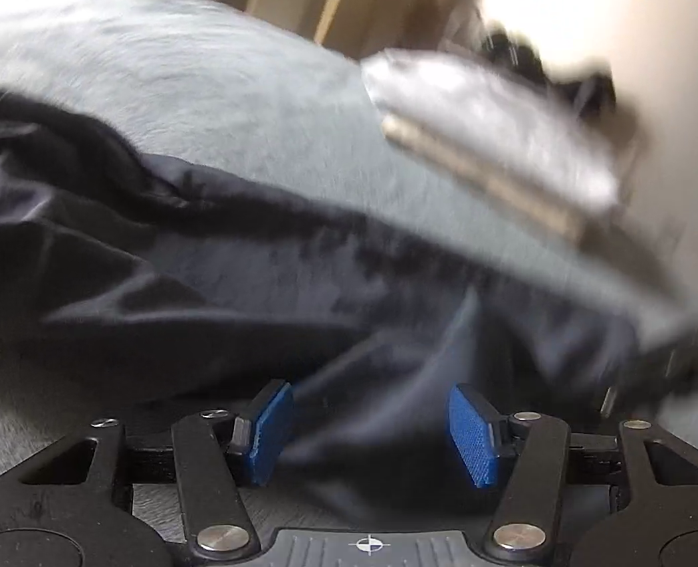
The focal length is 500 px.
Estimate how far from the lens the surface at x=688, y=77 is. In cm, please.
108.0 cm.
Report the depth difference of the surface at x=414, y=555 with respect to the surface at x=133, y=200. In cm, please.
-20.6 cm.
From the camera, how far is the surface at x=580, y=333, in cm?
32.6 cm.
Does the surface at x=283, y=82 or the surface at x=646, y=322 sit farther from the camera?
The surface at x=283, y=82.
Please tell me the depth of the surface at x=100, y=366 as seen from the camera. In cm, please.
18.2 cm.
